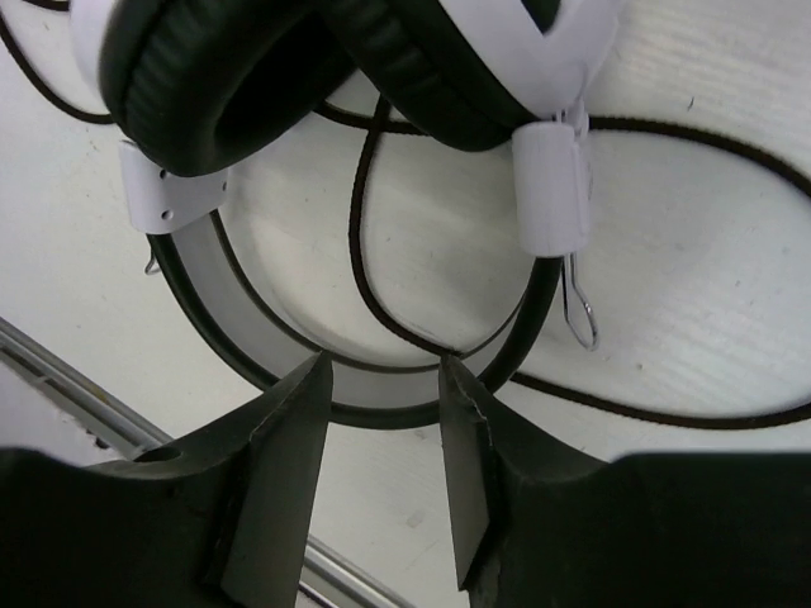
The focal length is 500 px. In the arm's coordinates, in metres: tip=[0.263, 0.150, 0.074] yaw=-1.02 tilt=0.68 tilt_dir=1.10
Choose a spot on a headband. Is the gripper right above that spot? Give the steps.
Headband: pixel (382, 397)
Spot straight below the gripper: (449, 308)
Error right in the image: about -0.021 m
Error up in the image: about -0.035 m
Image right, in the arm's axes = (cos(yaw), sin(yaw)) = (cos(-1.02), sin(-1.02)) = (0.523, -0.852)
Image up, in the arm's axes = (-sin(yaw), cos(yaw)) = (0.852, 0.523)
Move = error right * image right + error up * image up = -0.021 * (0.523, -0.852) + (-0.035) * (0.852, 0.523) = (-0.041, 0.000) m
New position = tip + move = (0.263, 0.150) + (-0.041, 0.000) = (0.222, 0.150) m
Distance to move = sqrt((-0.041)^2 + 0.000^2) = 0.041 m
Lined up (within 0.02 m)? 0.041 >= 0.02, so no
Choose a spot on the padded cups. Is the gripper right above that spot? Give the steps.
Padded cups: pixel (216, 89)
Spot straight below the gripper: (449, 308)
Error right in the image: about -0.036 m
Error up in the image: about 0.076 m
Image right, in the arm's axes = (cos(yaw), sin(yaw)) = (cos(-1.02), sin(-1.02)) = (0.523, -0.852)
Image up, in the arm's axes = (-sin(yaw), cos(yaw)) = (0.852, 0.523)
Move = error right * image right + error up * image up = -0.036 * (0.523, -0.852) + 0.076 * (0.852, 0.523) = (0.046, 0.070) m
New position = tip + move = (0.263, 0.150) + (0.046, 0.070) = (0.309, 0.220) m
Distance to move = sqrt(0.046^2 + 0.070^2) = 0.084 m
Lined up (within 0.02 m)? 0.084 >= 0.02, so no
